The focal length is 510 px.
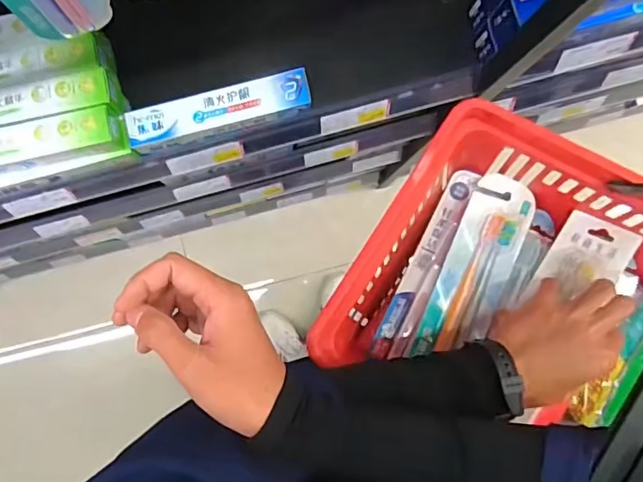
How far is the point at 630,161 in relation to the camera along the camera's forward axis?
165.5 cm

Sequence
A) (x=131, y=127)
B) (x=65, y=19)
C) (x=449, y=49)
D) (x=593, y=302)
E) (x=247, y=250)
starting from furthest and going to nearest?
(x=247, y=250), (x=449, y=49), (x=131, y=127), (x=593, y=302), (x=65, y=19)

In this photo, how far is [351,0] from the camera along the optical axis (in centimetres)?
73.5

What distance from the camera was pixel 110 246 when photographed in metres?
1.230

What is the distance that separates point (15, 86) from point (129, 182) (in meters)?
0.200

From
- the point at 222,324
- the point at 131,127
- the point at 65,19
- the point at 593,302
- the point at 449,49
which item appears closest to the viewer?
the point at 222,324

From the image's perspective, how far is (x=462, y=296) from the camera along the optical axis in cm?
54.5

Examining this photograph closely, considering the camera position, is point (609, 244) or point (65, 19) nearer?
point (65, 19)

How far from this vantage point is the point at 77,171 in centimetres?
62.1

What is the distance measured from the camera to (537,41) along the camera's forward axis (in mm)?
567

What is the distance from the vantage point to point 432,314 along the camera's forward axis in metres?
0.542

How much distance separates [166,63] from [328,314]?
46.5 centimetres

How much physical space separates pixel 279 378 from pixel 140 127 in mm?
428

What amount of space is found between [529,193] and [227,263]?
3.574 ft

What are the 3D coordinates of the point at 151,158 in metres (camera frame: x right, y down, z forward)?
(-0.226, -0.109, 0.648)

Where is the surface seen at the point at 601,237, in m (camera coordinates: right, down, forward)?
(0.265, -0.003, 0.537)

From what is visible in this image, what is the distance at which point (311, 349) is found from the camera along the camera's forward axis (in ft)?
1.555

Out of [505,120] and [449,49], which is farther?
[449,49]

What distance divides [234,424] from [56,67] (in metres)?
0.481

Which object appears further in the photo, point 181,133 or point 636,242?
point 181,133

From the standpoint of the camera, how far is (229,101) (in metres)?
0.618

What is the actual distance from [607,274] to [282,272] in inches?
44.09

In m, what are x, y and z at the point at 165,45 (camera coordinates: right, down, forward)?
(-0.226, -0.280, 0.706)
